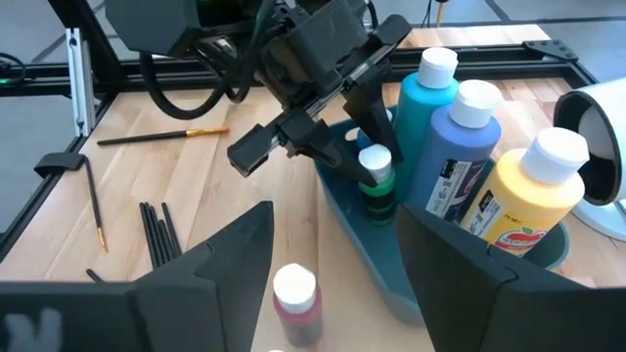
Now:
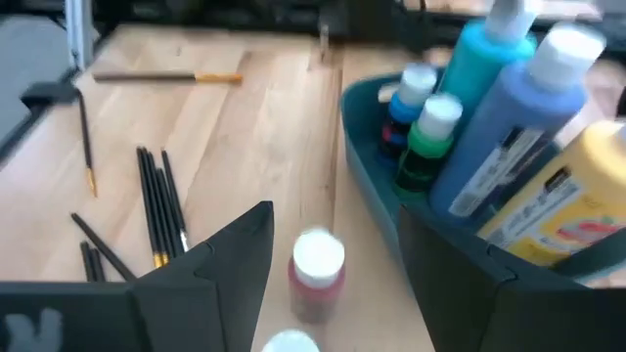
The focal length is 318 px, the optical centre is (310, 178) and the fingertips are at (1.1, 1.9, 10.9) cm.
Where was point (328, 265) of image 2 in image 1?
[303, 293]
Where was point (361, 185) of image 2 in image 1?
[337, 216]
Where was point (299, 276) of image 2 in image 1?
[281, 304]
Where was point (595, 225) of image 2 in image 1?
[521, 235]
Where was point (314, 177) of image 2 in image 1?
[297, 211]
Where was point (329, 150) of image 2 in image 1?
[309, 186]
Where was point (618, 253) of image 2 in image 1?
[551, 255]
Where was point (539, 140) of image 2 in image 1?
[471, 167]
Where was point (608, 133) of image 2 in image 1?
[515, 161]
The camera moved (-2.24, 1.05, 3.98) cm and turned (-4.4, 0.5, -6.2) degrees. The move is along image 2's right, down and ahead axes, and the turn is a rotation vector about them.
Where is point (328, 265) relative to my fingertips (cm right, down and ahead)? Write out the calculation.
Match in image 1: (303, 293)
Lens distortion: small
Without the rotation = (303, 293) rotated by (4.4, -0.5, 6.2) degrees = (290, 265)
Disparity in x = 290 − 328 = -38 px
Pixels from centre = 290 − 310 = -20 px
Depth = (focal length × move right − pixels from centre × move ahead) / disparity = (318 × (-2.24) − (-20) × 3.98) / (-38) = (-712.32 − (-79.6)) / (-38) = -632.72 / (-38) = 16.7 cm
Right of the camera = (x − centre x) × depth / focal length = (328 − 310) × 16.7 / 318 = 0.9 cm
Down from the camera = (y − centre y) × depth / focal length = (265 − 178) × 16.7 / 318 = 4.6 cm
From the fingertips = (right, down, depth) − fingertips = (0.9, 4.6, 16.7) − (1.1, 1.9, 10.9) = (-0.2, 2.7, 5.8) cm
Between the fingers? no
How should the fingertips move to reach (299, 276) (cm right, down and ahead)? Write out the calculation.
Match in image 1: (281, 304)
Lens distortion: small
Without the rotation = (281, 304) rotated by (4.4, -0.5, 6.2) degrees = (267, 273)
Disparity in x = 267 − 299 = -32 px
Pixels from centre = 267 − 310 = -43 px
Depth = (focal length × move right − pixels from centre × move ahead) / disparity = (318 × (-2.24) − (-43) × 3.98) / (-32) = (-712.32 − (-171.14)) / (-32) = -541.18 / (-32) = 16.9 cm
Right of the camera = (x − centre x) × depth / focal length = (299 − 310) × 16.9 / 318 = -0.6 cm
Down from the camera = (y − centre y) × depth / focal length = (276 − 178) × 16.9 / 318 = 5.2 cm
From the fingertips = (right, down, depth) − fingertips = (-0.6, 5.2, 16.9) − (1.1, 1.9, 10.9) = (-1.7, 3.3, 6.0) cm
Between the fingers? no
